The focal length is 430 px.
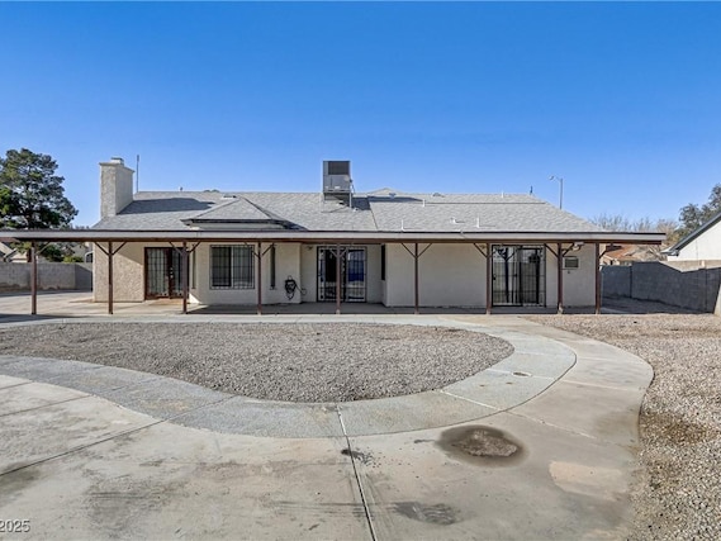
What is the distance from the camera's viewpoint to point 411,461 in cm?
346

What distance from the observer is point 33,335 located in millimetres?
9272

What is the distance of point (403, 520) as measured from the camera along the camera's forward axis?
2678 millimetres

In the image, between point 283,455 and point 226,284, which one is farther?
point 226,284

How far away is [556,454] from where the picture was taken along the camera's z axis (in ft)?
11.8

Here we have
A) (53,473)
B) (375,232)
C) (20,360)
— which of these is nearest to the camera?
(53,473)

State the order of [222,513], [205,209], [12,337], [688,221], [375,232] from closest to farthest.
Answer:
[222,513] → [12,337] → [375,232] → [205,209] → [688,221]

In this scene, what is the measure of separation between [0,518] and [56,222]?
3511 centimetres

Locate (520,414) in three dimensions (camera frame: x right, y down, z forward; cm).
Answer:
(167, 151, 450)

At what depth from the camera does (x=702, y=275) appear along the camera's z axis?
14148 millimetres

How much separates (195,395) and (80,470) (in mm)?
1870

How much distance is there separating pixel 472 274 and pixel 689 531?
12.8 m

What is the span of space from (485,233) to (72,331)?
11096 mm

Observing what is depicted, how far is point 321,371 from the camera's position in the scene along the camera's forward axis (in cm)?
625

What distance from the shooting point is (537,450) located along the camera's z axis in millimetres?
3664

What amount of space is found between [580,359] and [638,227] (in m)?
70.3

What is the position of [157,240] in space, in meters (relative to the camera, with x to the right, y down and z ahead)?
(-5.92, -0.89, 12.62)

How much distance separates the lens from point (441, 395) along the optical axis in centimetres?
514

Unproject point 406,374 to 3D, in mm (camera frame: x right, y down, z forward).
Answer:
(650, 1477, 6112)

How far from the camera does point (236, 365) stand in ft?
21.7

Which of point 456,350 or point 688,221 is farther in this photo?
point 688,221

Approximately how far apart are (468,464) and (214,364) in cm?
453

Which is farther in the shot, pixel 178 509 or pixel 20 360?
pixel 20 360
